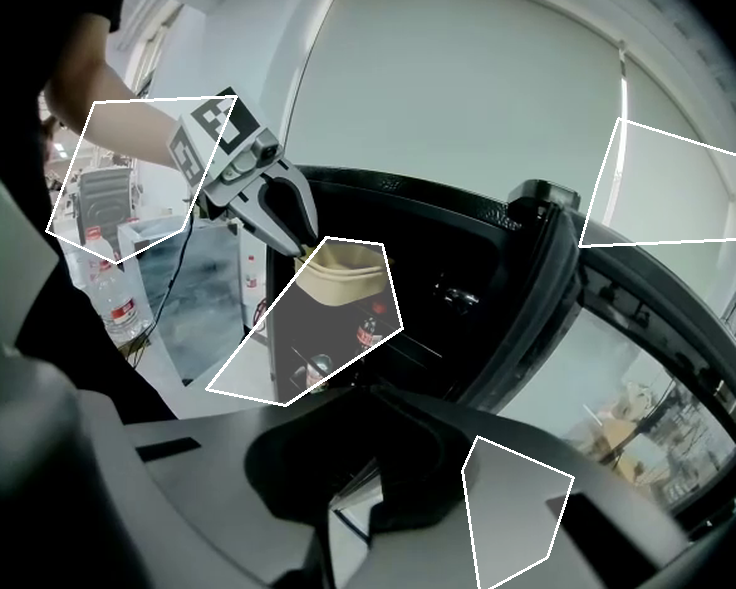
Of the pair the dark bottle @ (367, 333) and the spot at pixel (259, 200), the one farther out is the dark bottle @ (367, 333).
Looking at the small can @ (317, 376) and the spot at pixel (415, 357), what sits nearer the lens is the small can @ (317, 376).
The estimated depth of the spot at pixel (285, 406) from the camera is 7.4 centimeters.
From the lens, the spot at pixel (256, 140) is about 14.0 centimeters away.
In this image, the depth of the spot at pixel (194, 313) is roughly 76.1 centimeters.
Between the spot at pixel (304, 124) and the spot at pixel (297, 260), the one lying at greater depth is the spot at pixel (304, 124).
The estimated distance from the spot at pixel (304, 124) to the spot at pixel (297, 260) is 108.9 centimeters.
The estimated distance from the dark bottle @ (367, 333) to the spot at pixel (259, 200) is 31.7 centimeters.
